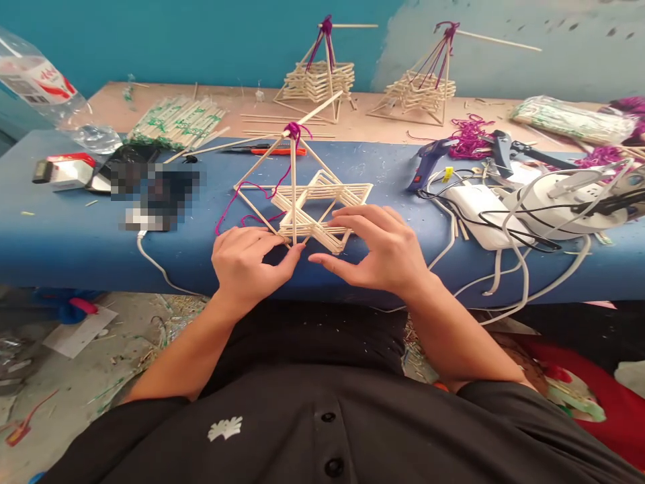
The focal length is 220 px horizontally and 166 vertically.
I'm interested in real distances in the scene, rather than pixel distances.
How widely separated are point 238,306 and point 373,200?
0.306 metres

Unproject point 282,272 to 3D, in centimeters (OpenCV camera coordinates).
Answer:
(-5.1, 5.1, 26.7)

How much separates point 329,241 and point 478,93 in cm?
77.8

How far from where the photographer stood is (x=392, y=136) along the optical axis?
50.3 centimetres

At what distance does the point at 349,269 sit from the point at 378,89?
747 millimetres

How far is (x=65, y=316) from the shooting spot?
99.3cm

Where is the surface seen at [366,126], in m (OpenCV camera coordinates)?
(0.100, -0.354, 0.516)

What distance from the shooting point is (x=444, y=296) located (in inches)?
10.74

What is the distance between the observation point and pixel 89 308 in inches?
35.40

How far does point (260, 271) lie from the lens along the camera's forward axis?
24.9cm

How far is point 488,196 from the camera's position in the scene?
0.387 metres

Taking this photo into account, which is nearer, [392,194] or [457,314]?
[457,314]

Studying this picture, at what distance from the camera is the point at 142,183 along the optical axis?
337 mm

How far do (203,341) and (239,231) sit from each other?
197 mm

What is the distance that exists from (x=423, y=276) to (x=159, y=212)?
1.299 feet

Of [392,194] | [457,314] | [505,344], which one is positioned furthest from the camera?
[505,344]

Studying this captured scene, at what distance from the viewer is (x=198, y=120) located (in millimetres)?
439

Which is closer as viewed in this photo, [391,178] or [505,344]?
[391,178]

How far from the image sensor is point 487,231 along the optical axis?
346 mm

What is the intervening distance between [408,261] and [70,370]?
157.9 cm

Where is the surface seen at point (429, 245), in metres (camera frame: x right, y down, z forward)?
(0.161, 0.007, 0.349)

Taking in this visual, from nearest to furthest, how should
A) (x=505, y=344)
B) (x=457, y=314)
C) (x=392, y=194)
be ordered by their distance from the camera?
1. (x=457, y=314)
2. (x=392, y=194)
3. (x=505, y=344)
